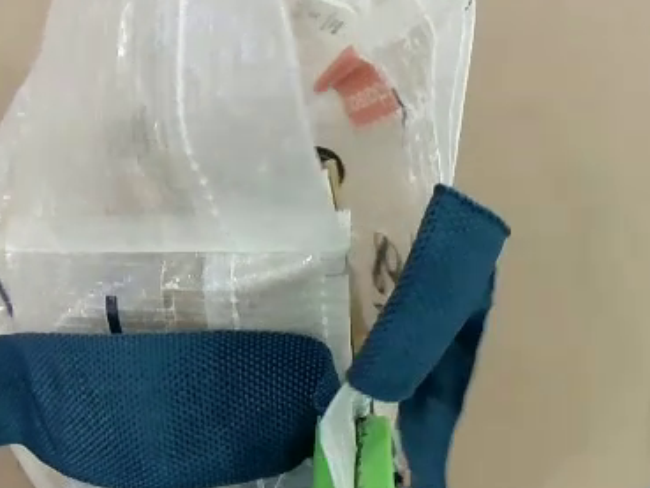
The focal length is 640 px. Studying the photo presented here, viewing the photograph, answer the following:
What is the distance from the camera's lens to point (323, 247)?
0.144 m

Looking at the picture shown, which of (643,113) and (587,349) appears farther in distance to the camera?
(643,113)

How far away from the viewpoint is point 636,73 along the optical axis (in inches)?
23.17

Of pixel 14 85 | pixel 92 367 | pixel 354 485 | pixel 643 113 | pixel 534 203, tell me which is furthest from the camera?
pixel 643 113

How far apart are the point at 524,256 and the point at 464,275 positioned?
380 millimetres

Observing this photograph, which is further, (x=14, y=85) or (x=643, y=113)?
(x=643, y=113)

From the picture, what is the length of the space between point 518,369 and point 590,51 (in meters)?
0.306

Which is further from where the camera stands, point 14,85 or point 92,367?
point 14,85

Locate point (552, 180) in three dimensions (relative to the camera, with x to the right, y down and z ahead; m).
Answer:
(0.184, -0.053, 0.497)

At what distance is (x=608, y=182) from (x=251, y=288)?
485mm

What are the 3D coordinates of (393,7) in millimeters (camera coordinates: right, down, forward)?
(18, -64, 166)

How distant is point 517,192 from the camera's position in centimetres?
47.3

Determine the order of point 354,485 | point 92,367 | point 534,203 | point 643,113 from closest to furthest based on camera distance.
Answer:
point 354,485, point 92,367, point 534,203, point 643,113

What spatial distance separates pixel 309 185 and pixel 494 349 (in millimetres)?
341

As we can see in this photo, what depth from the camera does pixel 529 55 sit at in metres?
0.496

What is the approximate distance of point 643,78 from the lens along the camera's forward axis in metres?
0.596

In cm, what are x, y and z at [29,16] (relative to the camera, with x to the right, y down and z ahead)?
(-15.7, -12.0, 30.0)

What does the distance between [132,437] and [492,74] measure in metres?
0.412

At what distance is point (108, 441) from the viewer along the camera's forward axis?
13.8 centimetres

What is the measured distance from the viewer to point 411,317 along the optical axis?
0.110m

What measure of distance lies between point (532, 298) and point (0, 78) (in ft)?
1.294

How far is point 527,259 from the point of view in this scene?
474 mm

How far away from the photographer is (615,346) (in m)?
0.533
